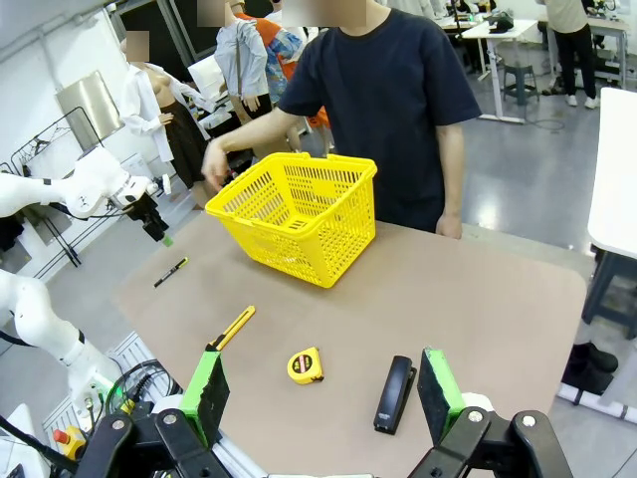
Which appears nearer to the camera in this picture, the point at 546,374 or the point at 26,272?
the point at 546,374

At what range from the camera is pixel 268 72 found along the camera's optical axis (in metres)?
2.220

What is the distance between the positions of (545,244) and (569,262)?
7.57 inches

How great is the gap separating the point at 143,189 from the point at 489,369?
848 mm

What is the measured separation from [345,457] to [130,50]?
2696 mm

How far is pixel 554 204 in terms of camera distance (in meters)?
2.021

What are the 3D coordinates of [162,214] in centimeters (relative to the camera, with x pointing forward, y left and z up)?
(337.2, 156.0, 33.0)

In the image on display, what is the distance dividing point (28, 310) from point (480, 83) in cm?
477.6

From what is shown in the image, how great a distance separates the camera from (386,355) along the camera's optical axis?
60.0cm

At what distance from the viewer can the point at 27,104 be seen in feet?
9.035

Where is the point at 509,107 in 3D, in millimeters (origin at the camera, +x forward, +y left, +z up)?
(3216, -1985, 1468)

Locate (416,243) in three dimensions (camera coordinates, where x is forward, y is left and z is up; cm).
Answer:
(78.4, -21.7, 0.9)

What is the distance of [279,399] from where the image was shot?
595mm

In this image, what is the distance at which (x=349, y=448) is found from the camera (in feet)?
1.605

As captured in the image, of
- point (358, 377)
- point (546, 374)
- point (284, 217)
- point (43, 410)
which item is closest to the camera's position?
point (546, 374)

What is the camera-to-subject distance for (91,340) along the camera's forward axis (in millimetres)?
2335

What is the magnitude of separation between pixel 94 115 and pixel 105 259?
1675 mm

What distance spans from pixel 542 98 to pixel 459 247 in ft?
11.957

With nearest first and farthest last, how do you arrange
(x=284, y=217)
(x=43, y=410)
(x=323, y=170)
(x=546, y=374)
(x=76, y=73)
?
(x=546, y=374)
(x=323, y=170)
(x=284, y=217)
(x=43, y=410)
(x=76, y=73)

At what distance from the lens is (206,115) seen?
9.459 feet

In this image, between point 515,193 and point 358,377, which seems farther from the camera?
point 515,193

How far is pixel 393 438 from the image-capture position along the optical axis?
480mm
